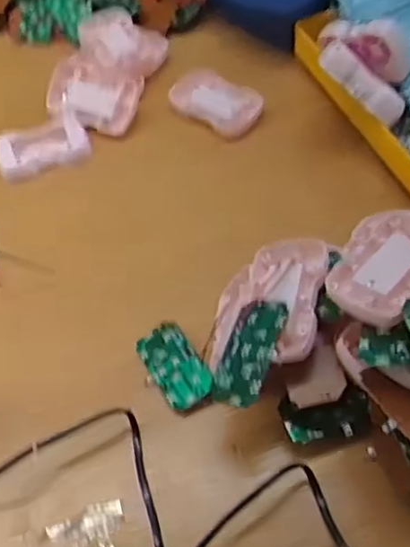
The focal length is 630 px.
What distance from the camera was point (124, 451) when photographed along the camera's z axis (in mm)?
438

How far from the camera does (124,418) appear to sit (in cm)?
44.7

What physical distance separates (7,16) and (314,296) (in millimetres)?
527

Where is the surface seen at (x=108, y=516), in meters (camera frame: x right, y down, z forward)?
(-0.065, 0.164, 0.413)

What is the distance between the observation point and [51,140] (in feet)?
2.008

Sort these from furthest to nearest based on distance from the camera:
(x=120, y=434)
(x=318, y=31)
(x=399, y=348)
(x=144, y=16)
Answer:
(x=144, y=16) → (x=318, y=31) → (x=120, y=434) → (x=399, y=348)

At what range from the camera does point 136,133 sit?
63.1 centimetres

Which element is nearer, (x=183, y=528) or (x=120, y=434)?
(x=183, y=528)

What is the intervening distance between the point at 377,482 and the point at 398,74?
0.358m

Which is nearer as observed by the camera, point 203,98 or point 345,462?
point 345,462

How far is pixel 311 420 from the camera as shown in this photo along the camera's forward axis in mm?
427

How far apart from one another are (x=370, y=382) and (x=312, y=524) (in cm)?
10.8

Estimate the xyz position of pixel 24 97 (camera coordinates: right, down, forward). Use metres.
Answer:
(-0.177, -0.172, 0.650)

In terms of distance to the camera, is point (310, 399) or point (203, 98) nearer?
point (310, 399)

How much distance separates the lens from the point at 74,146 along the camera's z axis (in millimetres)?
605

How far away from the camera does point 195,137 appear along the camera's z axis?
612 millimetres

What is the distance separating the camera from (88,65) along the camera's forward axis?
0.640m

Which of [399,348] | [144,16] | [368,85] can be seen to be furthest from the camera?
[144,16]

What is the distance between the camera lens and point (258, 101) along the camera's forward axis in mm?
614

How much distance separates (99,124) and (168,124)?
0.067 m

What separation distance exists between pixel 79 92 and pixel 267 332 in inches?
13.90

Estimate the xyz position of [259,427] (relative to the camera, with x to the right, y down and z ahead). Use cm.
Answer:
(3.9, 11.0, 43.8)

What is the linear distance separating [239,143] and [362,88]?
0.121 meters
